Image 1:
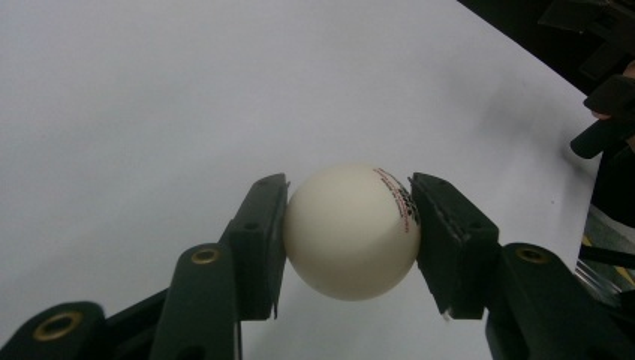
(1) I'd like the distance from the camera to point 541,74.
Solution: 41.1 cm
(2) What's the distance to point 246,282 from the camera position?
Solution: 7.6 cm
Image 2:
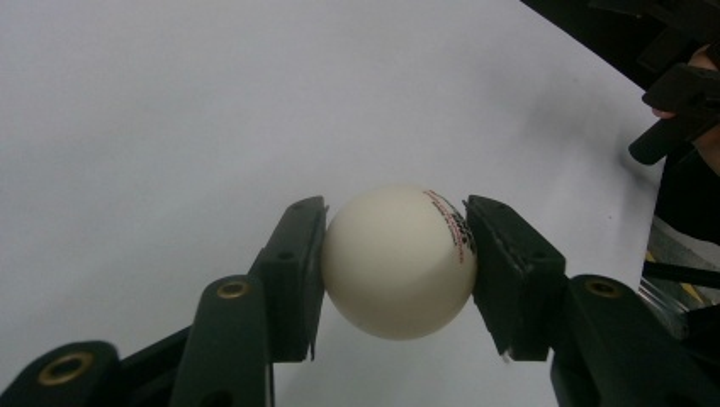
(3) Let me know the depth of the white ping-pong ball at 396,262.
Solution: 7.3 cm
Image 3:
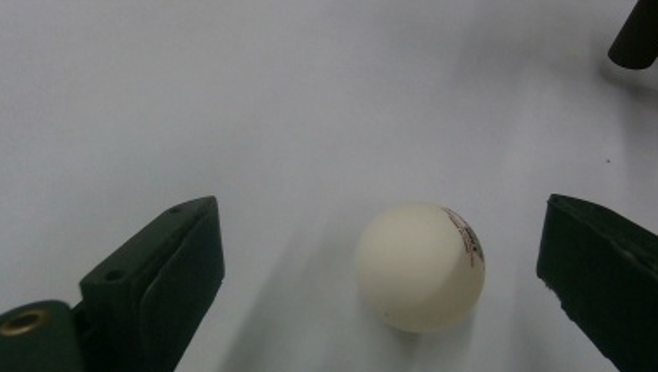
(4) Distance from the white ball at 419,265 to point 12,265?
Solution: 13.5 cm
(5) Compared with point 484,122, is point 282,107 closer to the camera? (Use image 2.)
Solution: Yes
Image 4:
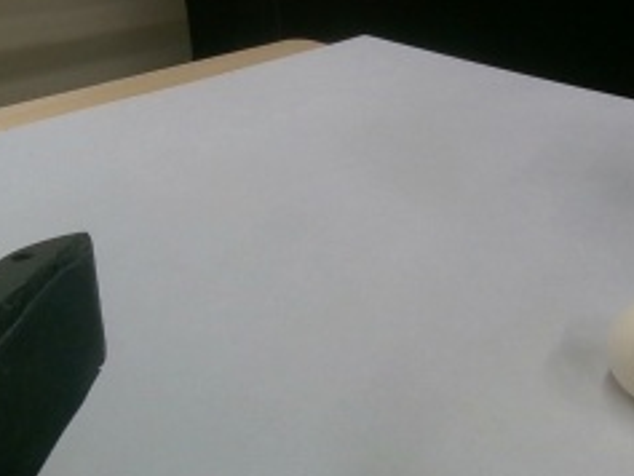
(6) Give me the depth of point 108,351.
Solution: 22.5 cm
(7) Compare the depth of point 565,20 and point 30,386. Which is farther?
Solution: Point 565,20
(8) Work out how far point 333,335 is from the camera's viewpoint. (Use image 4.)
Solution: 23.8 cm
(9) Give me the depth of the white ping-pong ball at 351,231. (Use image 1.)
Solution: 7.1 cm
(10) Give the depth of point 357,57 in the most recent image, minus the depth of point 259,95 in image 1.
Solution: 32.5 cm
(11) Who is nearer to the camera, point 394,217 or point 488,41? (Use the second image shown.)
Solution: Point 394,217
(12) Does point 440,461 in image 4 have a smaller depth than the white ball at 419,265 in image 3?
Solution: No
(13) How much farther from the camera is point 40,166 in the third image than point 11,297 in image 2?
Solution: 2.1 cm
